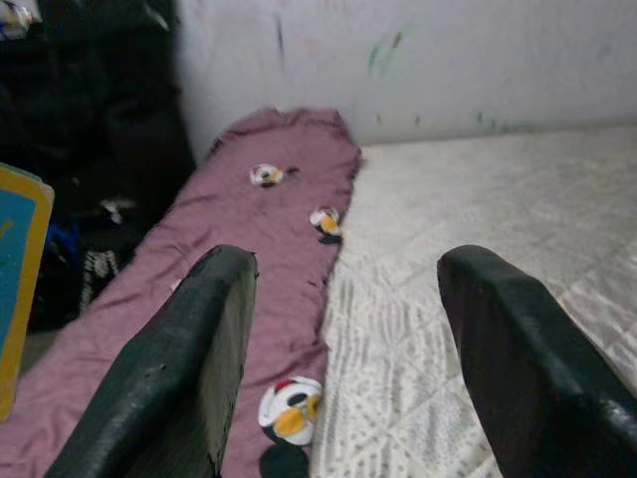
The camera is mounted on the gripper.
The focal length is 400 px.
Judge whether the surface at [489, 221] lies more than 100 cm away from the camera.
No.
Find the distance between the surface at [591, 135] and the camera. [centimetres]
The surface at [591, 135] is at a depth of 109.5 cm.
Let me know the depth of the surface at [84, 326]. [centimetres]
The surface at [84, 326] lies at roughly 73.7 cm from the camera.
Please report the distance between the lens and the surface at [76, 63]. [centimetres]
The surface at [76, 63] appears at a camera distance of 93.0 cm.
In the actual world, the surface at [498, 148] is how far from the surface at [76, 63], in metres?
A straight line from the surface at [498, 148] to the surface at [76, 63] would be 1.084 m long.
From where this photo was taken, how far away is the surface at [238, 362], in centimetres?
The distance between the lens and the surface at [238, 362] is 8.8 cm.
